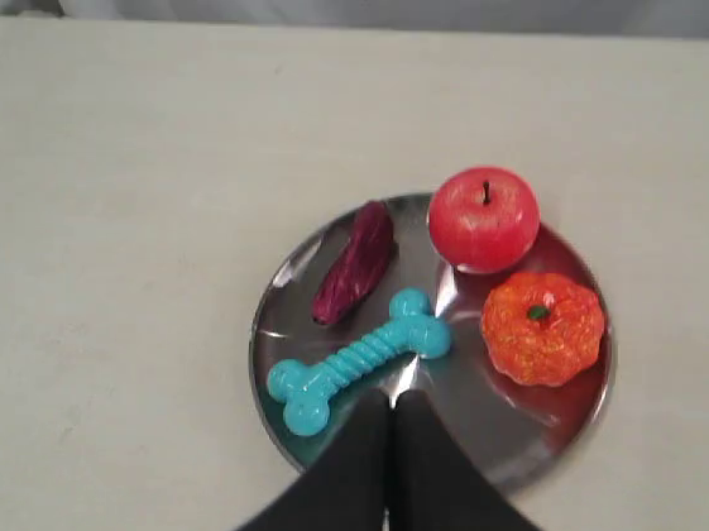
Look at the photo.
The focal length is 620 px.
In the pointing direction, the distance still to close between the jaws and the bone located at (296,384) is 28.1 cm.
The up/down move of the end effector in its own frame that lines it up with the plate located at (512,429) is 16.7 cm down.
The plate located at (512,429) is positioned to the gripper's right.
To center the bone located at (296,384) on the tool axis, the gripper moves 5.5 cm left and 14.8 cm down.
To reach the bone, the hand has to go left.
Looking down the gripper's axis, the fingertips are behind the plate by 25.5 cm.
